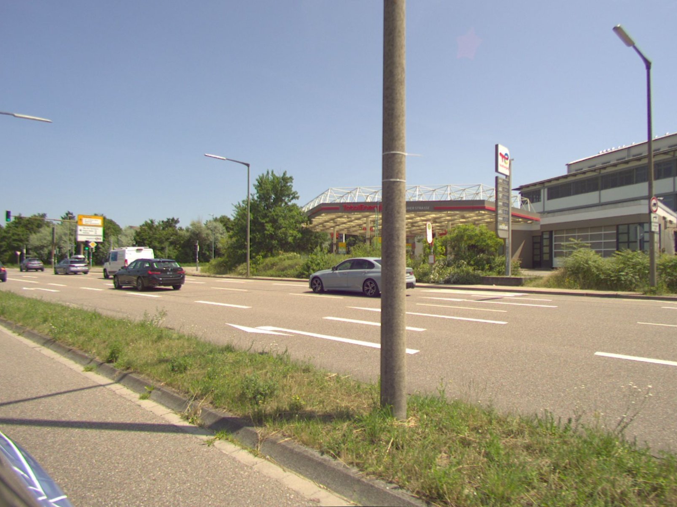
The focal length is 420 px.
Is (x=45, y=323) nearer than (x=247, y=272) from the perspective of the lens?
Yes

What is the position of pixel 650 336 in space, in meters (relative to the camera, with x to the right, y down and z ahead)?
(5.50, 1.43, 7.20)

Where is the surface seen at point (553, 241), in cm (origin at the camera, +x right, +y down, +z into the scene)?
(1743, -95, 3342)

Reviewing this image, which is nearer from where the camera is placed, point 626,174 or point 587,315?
point 587,315

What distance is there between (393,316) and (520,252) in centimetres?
3390

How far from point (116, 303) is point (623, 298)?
58.6 ft

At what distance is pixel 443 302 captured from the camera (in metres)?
13.2

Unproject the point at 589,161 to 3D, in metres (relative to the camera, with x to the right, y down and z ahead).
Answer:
(39.91, -14.23, 65.20)

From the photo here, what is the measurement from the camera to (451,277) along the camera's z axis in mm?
22319

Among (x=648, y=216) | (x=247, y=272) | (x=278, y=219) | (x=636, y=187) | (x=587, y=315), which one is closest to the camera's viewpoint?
(x=587, y=315)

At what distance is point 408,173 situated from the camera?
3.36 m

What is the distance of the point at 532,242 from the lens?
40.4 metres

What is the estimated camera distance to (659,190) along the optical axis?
4894 centimetres

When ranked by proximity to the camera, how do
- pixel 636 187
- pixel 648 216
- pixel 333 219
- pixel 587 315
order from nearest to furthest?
pixel 587 315
pixel 648 216
pixel 333 219
pixel 636 187

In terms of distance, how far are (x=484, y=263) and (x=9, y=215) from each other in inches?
1947

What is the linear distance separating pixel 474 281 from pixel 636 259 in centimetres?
705

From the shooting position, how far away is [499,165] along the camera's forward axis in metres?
21.0

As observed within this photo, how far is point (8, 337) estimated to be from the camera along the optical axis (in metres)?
8.62

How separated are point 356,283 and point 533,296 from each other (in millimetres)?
6747

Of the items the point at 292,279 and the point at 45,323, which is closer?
the point at 45,323

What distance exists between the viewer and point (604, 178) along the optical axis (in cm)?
5675

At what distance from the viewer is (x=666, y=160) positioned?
158 feet

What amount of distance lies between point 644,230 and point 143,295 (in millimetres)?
28844
